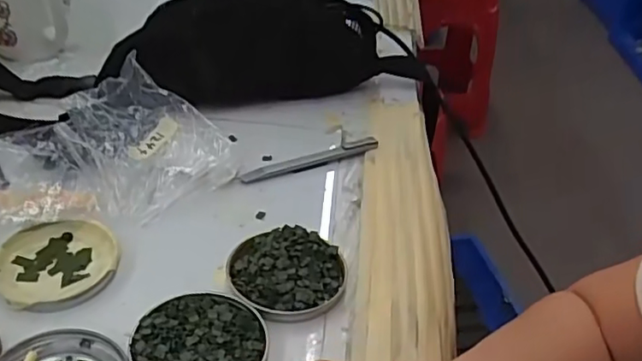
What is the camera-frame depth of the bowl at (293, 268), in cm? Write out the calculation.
Edge pixels: (226, 273), (346, 273)
Actual span across the line of sight ≈ 8.0 cm
Span in pixels = 346 − 226 = 120 px
Focal length ≈ 580 px
Distance from the camera = focal length × actual span ÷ span in pixels = 580 × 8.0 ÷ 120 = 38.7 cm
